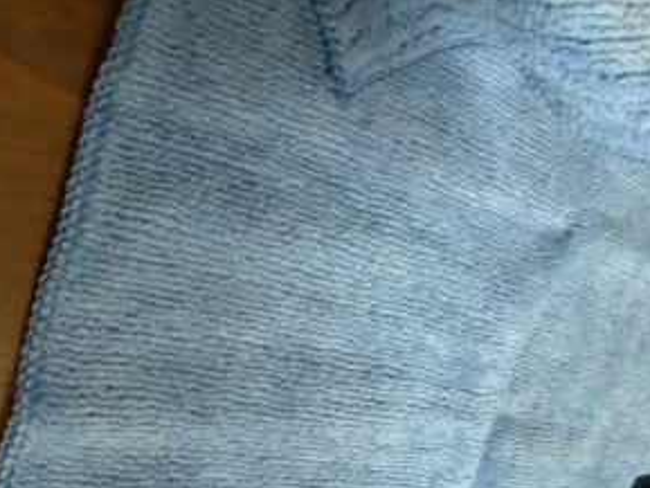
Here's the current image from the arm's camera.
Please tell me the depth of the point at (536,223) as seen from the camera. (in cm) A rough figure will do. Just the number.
22

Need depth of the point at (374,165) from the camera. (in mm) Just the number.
186

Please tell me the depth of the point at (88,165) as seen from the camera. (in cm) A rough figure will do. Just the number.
15

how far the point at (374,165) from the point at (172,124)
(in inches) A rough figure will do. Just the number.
2

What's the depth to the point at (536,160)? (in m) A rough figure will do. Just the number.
0.22

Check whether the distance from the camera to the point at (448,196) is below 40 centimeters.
Yes

